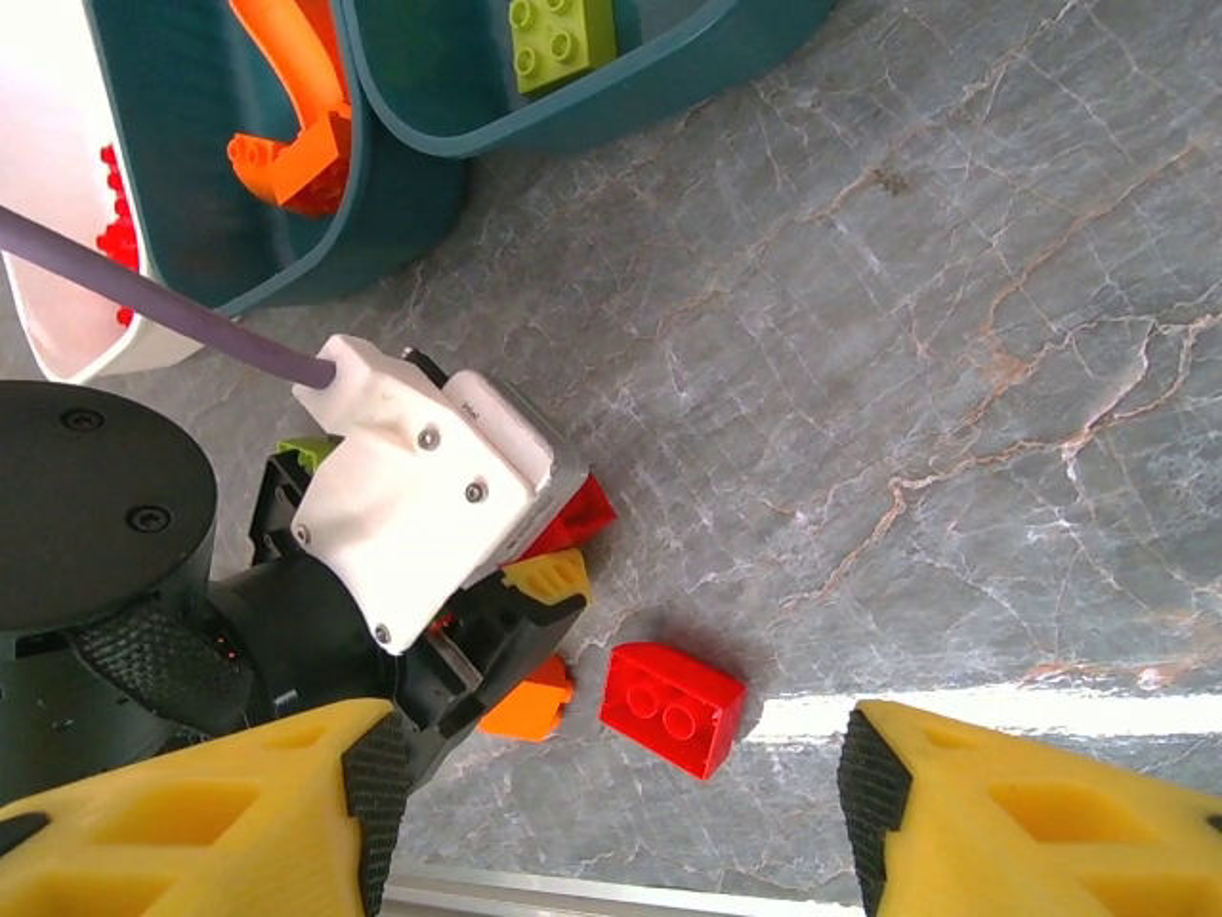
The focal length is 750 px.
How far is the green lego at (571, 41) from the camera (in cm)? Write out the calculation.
Real span ≈ 3.5 cm
Edges: (513, 47), (614, 37)
Span in pixels = √((614 - 513)² + (47 - 37)²) = 101 px
Distance from the camera = focal length × real span / span in pixels = 750 × 3.5 / 101 = 26.0 cm
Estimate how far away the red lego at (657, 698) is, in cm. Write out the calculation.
Real span ≈ 5.0 cm
Edges: (609, 674), (733, 737)
Span in pixels = √((733 - 609)² + (737 - 674)²) = 139 px
Distance from the camera = focal length × real span / span in pixels = 750 × 5.0 / 139 = 27.0 cm
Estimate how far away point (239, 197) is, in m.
0.372
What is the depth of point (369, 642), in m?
0.206
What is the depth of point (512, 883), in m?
0.361
